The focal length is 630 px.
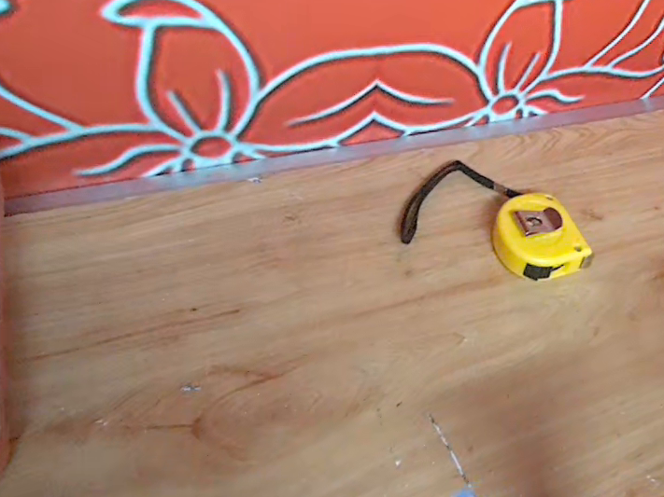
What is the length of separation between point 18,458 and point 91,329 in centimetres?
6.6

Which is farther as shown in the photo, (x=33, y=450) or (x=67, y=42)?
(x=67, y=42)

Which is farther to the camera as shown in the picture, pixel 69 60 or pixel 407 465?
pixel 69 60

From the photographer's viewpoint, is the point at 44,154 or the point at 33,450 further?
the point at 44,154

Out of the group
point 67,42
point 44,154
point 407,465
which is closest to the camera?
point 407,465

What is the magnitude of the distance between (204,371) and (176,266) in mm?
69

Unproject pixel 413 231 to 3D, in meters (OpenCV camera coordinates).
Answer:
(0.056, -0.011, 0.413)

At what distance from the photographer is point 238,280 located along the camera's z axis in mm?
392

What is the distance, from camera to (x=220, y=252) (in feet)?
1.32

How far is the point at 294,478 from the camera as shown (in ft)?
1.06

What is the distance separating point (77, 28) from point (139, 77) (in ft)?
0.14

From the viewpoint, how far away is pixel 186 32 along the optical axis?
0.39m

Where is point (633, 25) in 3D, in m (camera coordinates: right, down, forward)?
(0.250, -0.174, 0.474)

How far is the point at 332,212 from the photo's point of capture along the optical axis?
1.395 ft

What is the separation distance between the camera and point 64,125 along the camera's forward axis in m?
0.42

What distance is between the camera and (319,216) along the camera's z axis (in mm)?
422

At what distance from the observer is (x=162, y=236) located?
1.346 feet

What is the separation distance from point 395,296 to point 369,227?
0.05 metres

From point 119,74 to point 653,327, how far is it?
36.0 cm

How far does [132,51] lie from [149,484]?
0.731ft

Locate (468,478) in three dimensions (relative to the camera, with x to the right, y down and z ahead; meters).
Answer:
(0.072, 0.111, 0.323)

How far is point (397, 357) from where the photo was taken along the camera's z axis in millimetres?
363

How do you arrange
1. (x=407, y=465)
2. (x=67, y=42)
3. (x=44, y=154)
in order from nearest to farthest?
(x=407, y=465) → (x=67, y=42) → (x=44, y=154)
